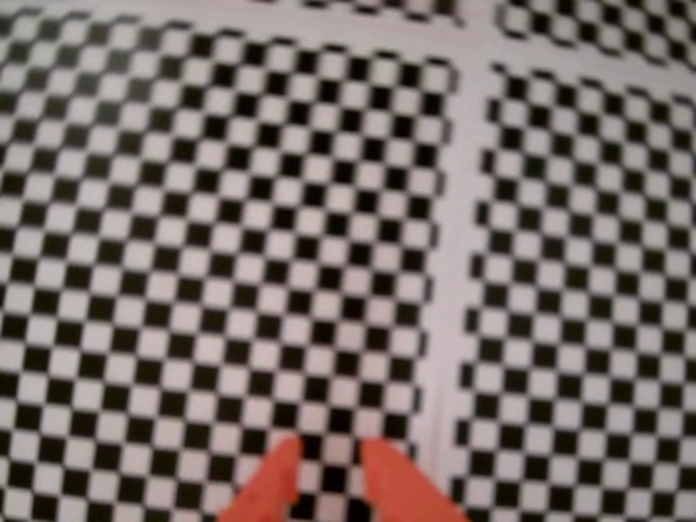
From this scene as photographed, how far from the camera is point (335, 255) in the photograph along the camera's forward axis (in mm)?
90

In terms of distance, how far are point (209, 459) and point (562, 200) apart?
0.104m

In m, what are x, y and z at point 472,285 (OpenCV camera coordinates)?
(0.030, 0.005, 0.091)

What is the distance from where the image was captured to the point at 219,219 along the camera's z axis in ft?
0.288

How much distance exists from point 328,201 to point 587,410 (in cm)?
8.1

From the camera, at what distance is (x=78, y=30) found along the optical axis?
0.087 metres

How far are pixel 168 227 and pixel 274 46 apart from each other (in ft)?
0.163

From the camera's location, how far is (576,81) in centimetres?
9.5

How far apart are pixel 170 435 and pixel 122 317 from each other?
0.095 feet

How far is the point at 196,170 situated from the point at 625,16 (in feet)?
0.380

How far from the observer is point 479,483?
3.53 inches

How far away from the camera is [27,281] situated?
85 millimetres

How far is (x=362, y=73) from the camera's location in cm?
9.1

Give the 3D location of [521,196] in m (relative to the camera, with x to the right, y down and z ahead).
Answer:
(0.043, -0.017, 0.093)

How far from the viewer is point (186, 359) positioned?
0.283 feet

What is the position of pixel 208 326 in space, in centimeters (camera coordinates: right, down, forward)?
(-3.2, 1.4, 8.7)

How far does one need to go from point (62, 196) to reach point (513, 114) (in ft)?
0.355

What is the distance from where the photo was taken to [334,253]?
0.294ft
